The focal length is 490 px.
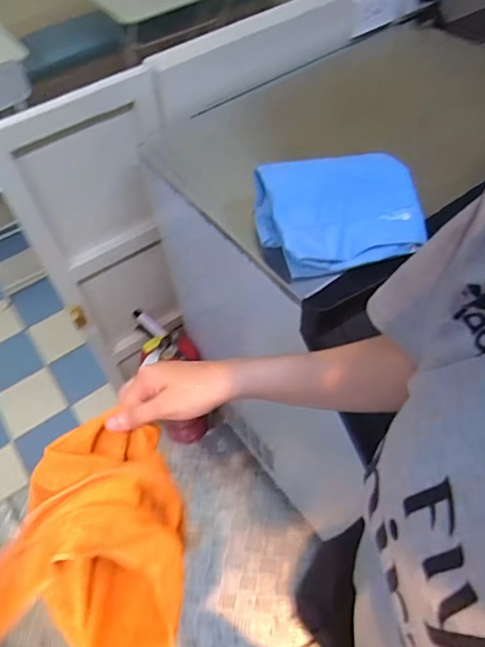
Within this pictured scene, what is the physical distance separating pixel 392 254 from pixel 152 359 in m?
0.650

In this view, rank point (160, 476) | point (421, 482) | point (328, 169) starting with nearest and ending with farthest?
point (421, 482) → point (160, 476) → point (328, 169)

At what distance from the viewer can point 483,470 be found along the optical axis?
0.217m

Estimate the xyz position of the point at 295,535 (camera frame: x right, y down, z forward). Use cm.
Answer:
(13.8, 55.2, 128.7)

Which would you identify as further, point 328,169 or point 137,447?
point 328,169

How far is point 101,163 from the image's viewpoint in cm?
85.6

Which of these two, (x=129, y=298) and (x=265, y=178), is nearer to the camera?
(x=265, y=178)

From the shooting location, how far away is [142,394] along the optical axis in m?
0.412

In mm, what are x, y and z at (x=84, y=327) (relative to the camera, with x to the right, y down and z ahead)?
(-344, 10, 1074)

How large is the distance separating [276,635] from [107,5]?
5.973 feet

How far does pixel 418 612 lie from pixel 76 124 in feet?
2.551

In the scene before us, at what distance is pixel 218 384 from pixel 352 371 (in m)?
0.112

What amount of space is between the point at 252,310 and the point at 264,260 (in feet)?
1.713

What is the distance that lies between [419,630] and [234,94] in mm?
833

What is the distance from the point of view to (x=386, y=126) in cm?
84.3

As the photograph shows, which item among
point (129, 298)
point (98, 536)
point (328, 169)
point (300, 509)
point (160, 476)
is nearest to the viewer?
point (98, 536)

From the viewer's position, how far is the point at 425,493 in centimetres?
24.6

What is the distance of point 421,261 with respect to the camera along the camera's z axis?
1.157 feet

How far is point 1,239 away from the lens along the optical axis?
1.939 metres

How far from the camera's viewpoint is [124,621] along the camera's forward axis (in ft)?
1.172

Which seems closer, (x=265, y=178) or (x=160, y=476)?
(x=160, y=476)

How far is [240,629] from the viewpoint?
1.173 metres

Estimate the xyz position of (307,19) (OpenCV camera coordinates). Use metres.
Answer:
(0.111, -0.520, 0.846)
